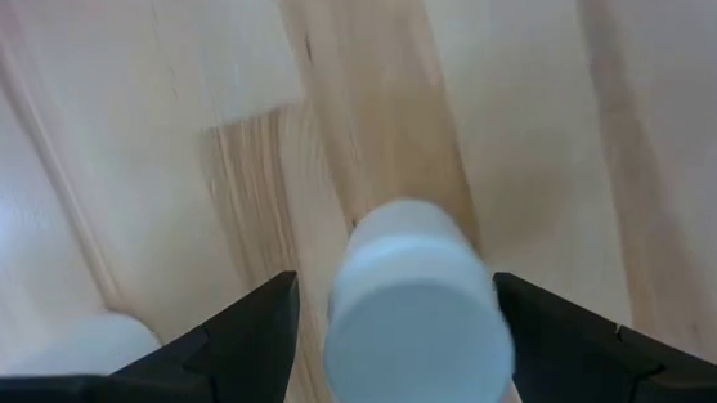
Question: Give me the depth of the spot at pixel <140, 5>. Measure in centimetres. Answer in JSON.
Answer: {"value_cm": 14.4}

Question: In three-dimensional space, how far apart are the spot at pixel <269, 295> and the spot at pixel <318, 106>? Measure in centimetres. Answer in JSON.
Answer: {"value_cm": 7.9}

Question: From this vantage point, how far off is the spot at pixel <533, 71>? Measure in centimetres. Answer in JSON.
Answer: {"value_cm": 13.8}

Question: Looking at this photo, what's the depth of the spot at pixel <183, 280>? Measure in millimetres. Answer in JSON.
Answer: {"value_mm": 162}

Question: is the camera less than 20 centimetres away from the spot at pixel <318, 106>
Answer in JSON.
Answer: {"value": true}

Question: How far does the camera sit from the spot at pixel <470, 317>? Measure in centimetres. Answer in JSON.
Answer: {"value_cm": 7.5}

